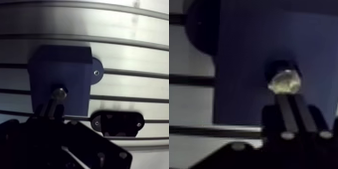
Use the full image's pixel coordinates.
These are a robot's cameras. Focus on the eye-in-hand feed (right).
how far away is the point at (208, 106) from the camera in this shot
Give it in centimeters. Approximately 30.5 centimeters.
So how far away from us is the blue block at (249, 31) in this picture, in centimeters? The depth is 19.6 centimeters.
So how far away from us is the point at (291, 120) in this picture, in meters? Its depth is about 0.153 meters.
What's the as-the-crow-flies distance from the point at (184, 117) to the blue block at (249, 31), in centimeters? Just about 13.6 centimeters.
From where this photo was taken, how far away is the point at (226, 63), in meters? It's roughly 0.205 meters from the lens.
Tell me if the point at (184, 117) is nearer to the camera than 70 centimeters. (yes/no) Yes.
